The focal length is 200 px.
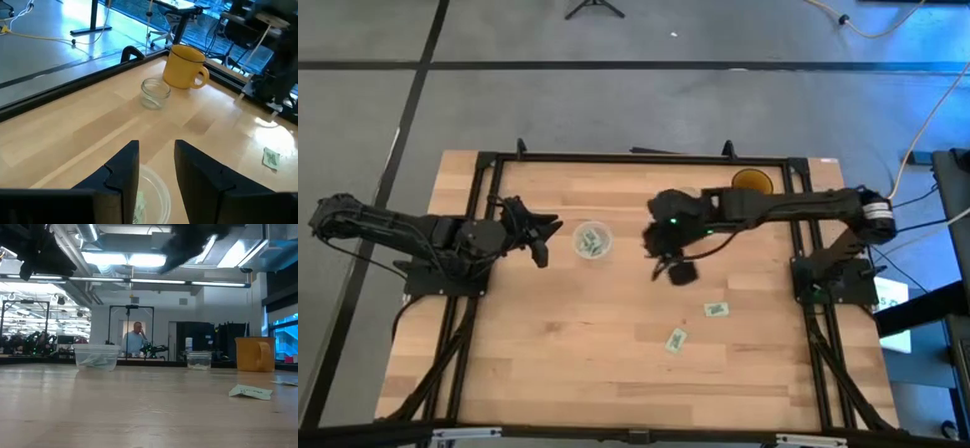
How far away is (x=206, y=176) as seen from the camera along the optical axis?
6.8 cm

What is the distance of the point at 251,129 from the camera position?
55.4 centimetres

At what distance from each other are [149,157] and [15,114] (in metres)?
0.269

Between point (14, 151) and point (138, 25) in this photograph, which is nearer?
point (14, 151)

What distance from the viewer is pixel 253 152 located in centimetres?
48.3

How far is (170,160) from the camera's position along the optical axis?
1.289 feet

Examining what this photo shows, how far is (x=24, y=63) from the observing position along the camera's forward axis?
199.3 centimetres

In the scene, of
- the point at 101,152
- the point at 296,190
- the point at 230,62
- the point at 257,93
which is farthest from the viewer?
the point at 230,62

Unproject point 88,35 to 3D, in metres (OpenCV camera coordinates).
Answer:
(-0.898, -1.121, 2.904)

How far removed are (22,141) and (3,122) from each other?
0.059 metres

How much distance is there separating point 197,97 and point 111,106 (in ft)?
0.884

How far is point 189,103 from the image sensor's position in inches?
22.45

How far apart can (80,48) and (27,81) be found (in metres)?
0.960

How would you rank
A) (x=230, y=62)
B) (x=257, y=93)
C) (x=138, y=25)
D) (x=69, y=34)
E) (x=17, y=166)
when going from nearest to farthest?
(x=17, y=166), (x=257, y=93), (x=69, y=34), (x=230, y=62), (x=138, y=25)

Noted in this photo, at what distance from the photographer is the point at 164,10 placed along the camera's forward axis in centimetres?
224.2

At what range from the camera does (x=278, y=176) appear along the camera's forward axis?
443 millimetres

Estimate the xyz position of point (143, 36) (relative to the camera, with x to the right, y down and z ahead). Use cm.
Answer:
(-11.0, -128.9, 344.5)

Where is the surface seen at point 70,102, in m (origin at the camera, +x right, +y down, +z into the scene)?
(-0.175, -0.021, 0.435)

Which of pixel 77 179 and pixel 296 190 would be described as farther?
pixel 296 190

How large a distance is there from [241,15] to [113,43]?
2246mm

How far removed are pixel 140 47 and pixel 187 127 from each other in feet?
9.105

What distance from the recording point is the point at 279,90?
2.025 ft

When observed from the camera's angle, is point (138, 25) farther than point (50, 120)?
Yes
